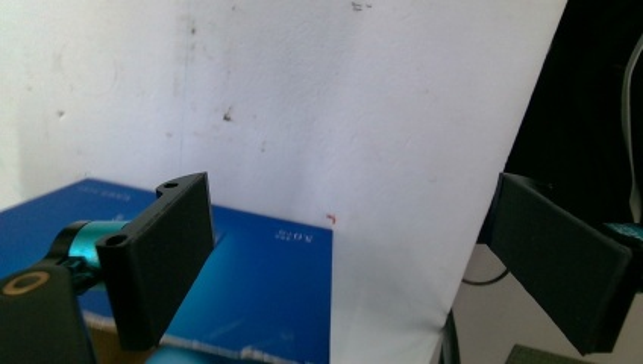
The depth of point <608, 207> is 31 centimetres.
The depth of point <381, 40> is 27 centimetres.
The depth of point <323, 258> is 27 centimetres.
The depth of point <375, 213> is 32 centimetres.
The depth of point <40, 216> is 24 centimetres.
